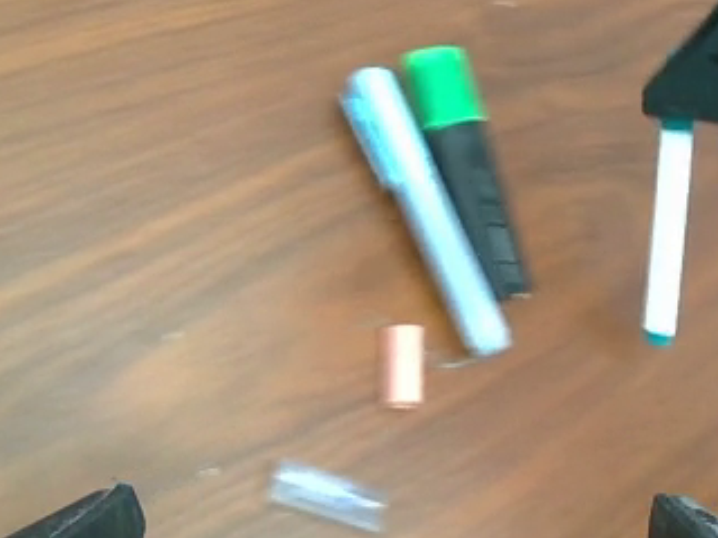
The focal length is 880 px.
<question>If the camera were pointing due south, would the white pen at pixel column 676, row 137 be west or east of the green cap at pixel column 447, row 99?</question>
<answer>west</answer>
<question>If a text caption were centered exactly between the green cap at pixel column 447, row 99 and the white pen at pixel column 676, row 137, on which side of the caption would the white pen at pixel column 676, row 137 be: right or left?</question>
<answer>right</answer>
